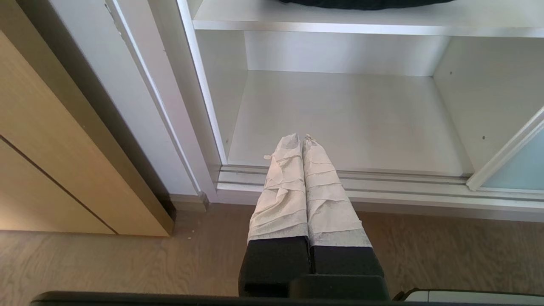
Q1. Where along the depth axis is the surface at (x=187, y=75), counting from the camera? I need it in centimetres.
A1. 55.3 cm

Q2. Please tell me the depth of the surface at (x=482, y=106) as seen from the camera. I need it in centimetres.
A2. 79.6 cm

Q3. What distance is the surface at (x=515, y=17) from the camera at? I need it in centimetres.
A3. 49.6 cm

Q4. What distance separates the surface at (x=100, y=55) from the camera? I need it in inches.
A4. 17.0 in

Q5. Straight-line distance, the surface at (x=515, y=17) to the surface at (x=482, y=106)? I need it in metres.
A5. 0.359 m

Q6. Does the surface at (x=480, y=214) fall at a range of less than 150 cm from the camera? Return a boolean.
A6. true

